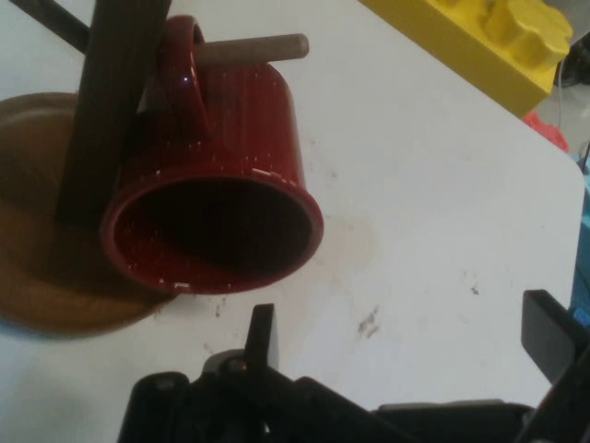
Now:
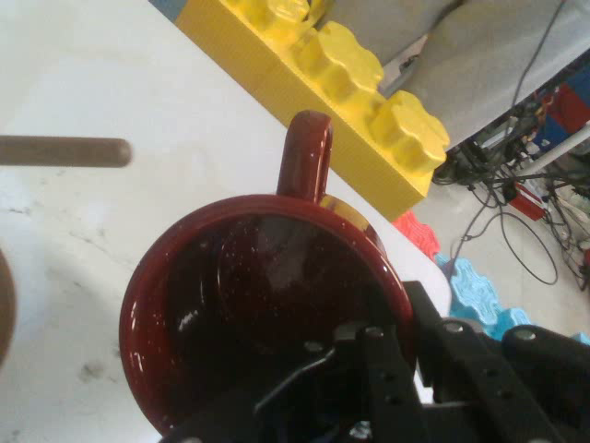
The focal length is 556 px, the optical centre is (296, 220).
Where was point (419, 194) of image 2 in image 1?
[543, 91]
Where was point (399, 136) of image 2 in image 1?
[517, 32]
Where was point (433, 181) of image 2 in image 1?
[557, 82]
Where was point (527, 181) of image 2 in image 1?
out of view
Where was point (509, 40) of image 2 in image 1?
out of view
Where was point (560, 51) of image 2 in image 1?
out of view
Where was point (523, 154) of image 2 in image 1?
out of view
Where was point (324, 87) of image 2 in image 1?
out of view
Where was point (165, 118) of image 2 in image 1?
hidden
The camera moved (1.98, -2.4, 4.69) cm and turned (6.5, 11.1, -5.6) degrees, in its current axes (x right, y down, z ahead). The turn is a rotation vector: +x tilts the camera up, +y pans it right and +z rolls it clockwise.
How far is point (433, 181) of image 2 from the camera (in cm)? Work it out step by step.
Same point in image 1: (557, 82)
Lens distortion: small
With the camera's turn undone = (557, 82) rotated by (-6.5, -11.1, 5.6) degrees = (440, 173)
Shift in y = 173 − 181 = -8 px, too small to triangulate
Depth by eye ≈ 187.4 cm
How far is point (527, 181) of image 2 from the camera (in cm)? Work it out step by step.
Same point in image 1: out of view, so can't triangulate
Depth by eye ≈ 236.4 cm
